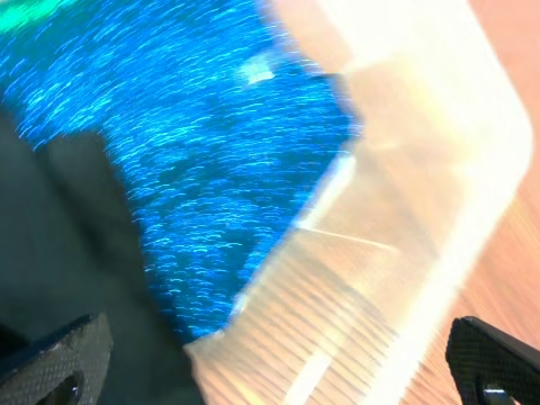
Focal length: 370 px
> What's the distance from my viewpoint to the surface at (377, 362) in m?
0.314 m
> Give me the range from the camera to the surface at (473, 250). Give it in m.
0.380 m
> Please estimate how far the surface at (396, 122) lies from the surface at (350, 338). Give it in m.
0.196 m
